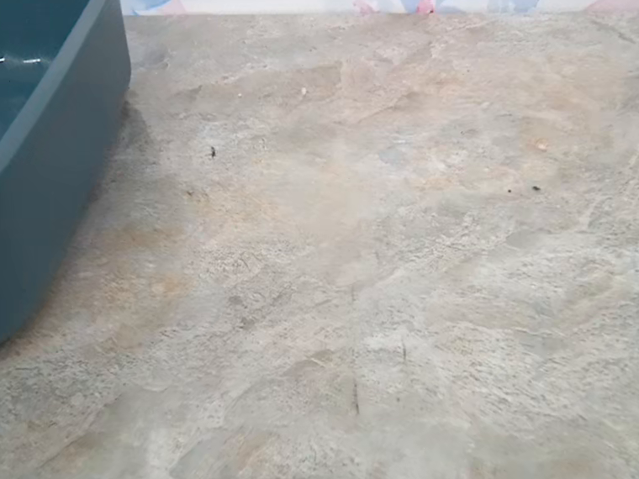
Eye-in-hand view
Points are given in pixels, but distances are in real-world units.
- point (279,156) → point (365,460) length: 169 millimeters
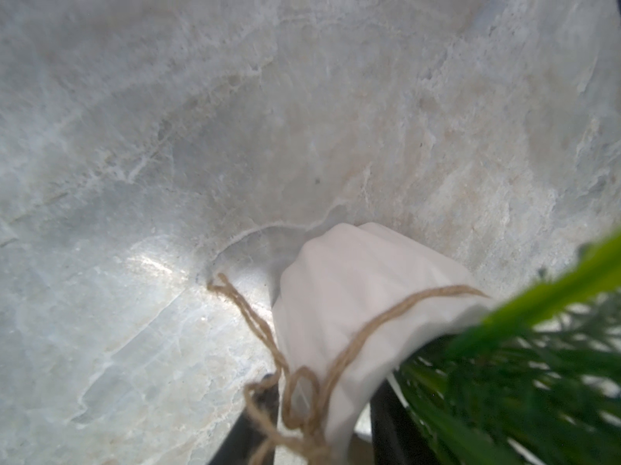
- point (130,246) → point (186,55) length: 77 millimeters
